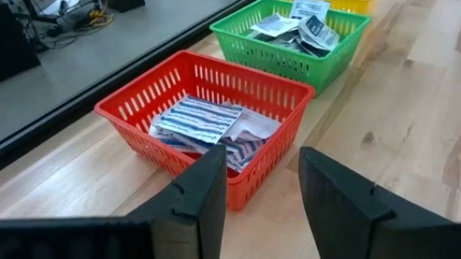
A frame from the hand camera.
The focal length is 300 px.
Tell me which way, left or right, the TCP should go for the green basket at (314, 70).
Right, I think.
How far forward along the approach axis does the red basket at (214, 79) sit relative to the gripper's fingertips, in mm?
That'd be 200 millimeters.
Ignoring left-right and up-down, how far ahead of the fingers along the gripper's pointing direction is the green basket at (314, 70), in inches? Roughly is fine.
About 8 inches, forward only.
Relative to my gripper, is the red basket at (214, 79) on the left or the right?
left
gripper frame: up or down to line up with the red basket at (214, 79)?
It's down.
